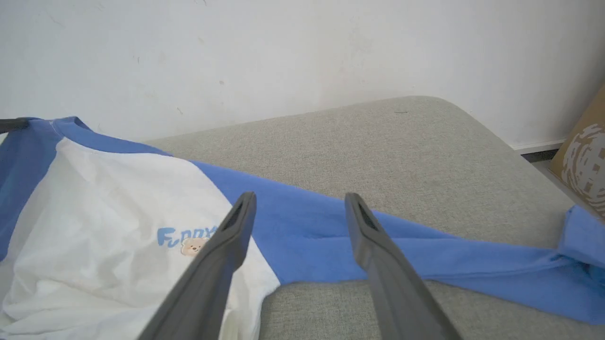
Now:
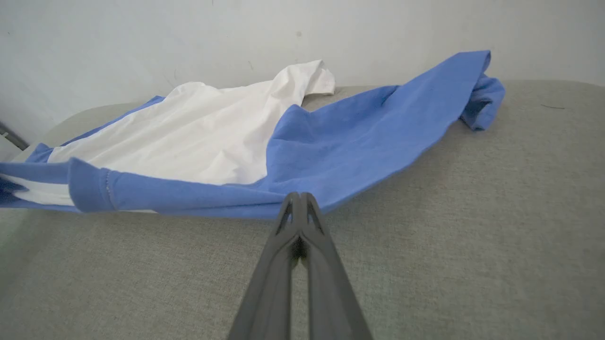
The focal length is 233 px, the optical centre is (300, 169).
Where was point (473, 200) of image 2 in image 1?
[361, 171]
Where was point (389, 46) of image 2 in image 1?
[294, 87]
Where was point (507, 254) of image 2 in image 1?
[384, 194]
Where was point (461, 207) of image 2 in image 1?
[355, 176]
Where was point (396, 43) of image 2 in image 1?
[298, 84]
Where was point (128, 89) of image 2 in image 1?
hidden
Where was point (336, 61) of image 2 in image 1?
[255, 100]
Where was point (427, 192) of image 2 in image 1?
[334, 172]
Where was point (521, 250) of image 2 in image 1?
[391, 190]
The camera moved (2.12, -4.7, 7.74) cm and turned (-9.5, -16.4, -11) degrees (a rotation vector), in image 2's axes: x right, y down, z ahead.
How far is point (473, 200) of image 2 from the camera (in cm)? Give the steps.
Same point in image 1: (361, 171)
Lens distortion: small
With the camera's turn undone = (361, 171) rotated by (9.5, 16.4, 11) degrees = (443, 150)
Disparity in y = 150 - 200 = -50 px
Pixels from centre = 150 - 169 = -19 px
Depth = (focal length · move down - pixels from centre · move ahead) / disparity = (233 · (-4.7) - (-19) · 7.74) / (-50) = (-1095.1 - (-147.06)) / (-50) = -948.04 / (-50) = 19.0 cm
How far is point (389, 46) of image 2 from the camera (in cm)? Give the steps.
Same point in image 1: (294, 87)
Lens distortion: small
With the camera's turn undone = (294, 87) rotated by (9.5, 16.4, 11) degrees = (386, 43)
Disparity in x = 386 - 389 = -3 px, too small to triangulate
Depth by eye ≈ 40.9 cm
